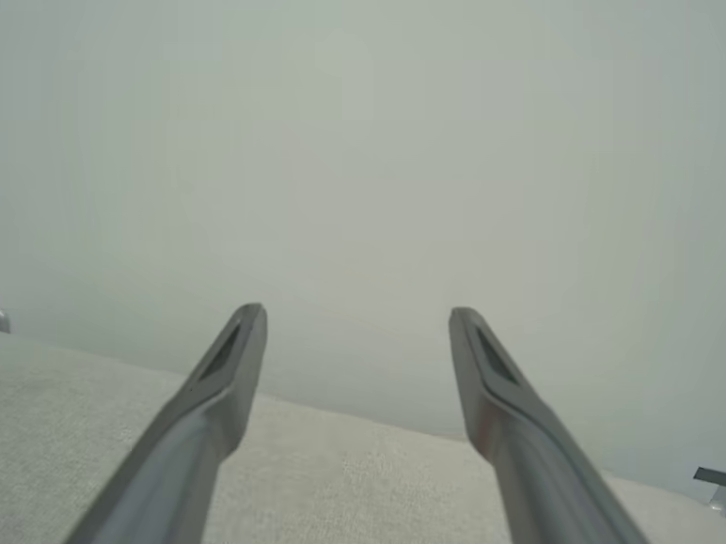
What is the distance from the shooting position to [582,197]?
56.3cm

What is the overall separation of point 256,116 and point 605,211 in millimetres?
452

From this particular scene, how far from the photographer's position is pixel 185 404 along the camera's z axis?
75mm

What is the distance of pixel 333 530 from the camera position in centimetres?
32.6

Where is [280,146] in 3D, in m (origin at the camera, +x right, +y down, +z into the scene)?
(-0.111, -0.168, 0.612)

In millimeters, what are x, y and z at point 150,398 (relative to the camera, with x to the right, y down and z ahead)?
(-207, 124, 437)

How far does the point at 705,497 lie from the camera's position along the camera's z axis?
642 millimetres

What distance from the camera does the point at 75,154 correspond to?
0.675 m

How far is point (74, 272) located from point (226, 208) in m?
0.306

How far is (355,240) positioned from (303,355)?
19.8 cm

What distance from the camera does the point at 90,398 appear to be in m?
0.416

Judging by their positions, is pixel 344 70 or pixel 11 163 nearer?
pixel 344 70

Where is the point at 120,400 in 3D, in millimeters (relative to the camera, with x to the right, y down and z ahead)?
(-230, 122, 423)

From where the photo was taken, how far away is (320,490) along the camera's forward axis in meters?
0.361

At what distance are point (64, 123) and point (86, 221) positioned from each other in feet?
0.488

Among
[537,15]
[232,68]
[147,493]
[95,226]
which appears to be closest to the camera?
[147,493]

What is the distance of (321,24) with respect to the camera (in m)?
0.562

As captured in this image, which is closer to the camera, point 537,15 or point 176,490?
point 176,490

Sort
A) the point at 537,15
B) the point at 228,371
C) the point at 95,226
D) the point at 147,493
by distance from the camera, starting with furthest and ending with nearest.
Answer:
the point at 95,226 → the point at 537,15 → the point at 228,371 → the point at 147,493

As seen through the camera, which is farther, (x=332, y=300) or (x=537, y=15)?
(x=332, y=300)

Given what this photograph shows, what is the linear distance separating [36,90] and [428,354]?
0.698 metres

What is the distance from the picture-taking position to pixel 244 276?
0.675 meters

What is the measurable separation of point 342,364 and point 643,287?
15.95 inches
